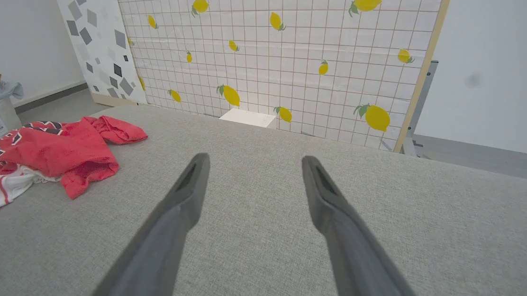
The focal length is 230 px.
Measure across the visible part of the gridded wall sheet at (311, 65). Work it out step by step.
Physical span ≈ 121.0 cm
Edges: (137, 68), (422, 64)
Apparent span = √((422 − 137)² + (68 − 64)²) = 285 px
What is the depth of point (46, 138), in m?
0.314
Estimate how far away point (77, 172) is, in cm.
31.2
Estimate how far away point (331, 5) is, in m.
0.705
